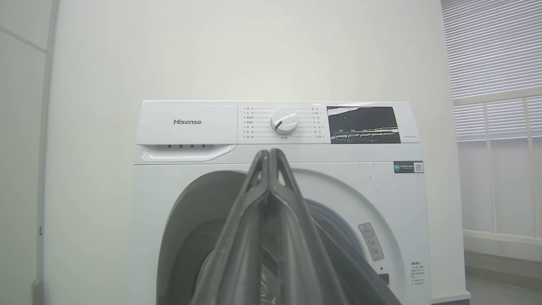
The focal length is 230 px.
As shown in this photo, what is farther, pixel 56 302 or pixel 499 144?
pixel 499 144

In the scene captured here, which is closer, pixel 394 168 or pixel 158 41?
pixel 394 168

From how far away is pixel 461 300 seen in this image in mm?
1072

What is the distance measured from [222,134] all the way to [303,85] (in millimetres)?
689

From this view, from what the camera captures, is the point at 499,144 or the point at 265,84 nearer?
the point at 265,84

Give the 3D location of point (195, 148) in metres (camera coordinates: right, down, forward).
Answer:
(-0.150, -0.009, 0.464)

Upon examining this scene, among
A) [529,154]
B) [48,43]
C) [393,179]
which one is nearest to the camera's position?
[393,179]

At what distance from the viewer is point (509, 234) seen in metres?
1.425

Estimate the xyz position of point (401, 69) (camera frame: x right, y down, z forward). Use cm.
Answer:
(65.1, -41.6, 110.8)

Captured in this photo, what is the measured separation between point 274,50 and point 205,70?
12.88 inches

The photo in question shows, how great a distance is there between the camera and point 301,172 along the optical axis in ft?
1.563

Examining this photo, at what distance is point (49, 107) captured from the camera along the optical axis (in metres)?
0.954

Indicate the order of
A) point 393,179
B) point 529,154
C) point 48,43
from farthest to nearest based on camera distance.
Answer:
point 529,154, point 48,43, point 393,179

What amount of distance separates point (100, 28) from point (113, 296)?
115.7cm

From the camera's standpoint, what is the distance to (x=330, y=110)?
50.3 cm

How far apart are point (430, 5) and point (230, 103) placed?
128.2cm

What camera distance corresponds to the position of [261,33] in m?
1.031

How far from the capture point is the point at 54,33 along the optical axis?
3.111 ft

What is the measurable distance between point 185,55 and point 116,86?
1.049ft

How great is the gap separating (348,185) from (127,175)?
88.6 cm

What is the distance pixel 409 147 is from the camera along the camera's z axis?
493mm

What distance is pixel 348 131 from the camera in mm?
493

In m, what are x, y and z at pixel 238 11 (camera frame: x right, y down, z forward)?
(-0.148, -0.651, 1.023)
